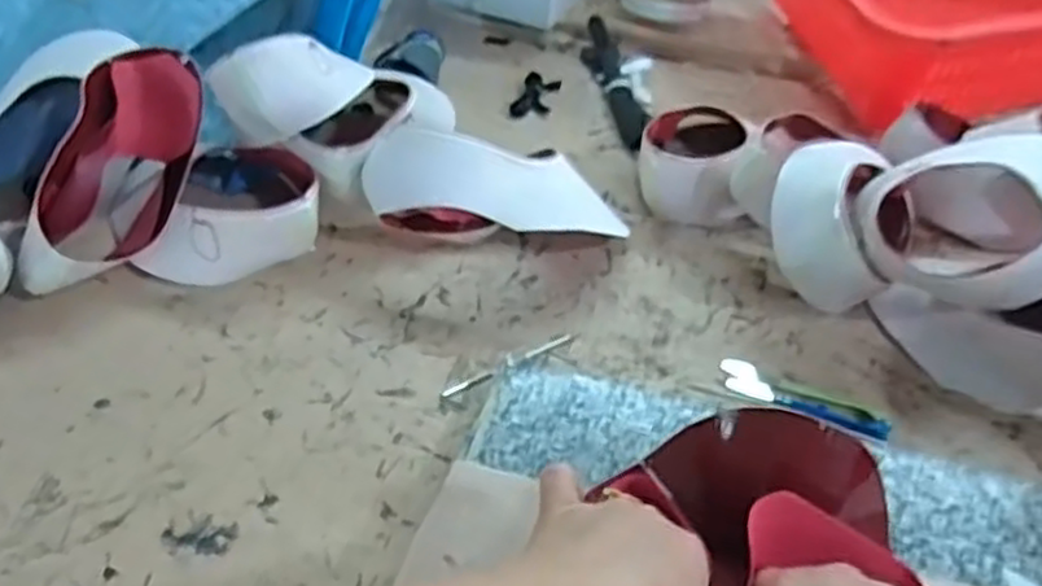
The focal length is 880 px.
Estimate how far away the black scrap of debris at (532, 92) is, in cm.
77.9
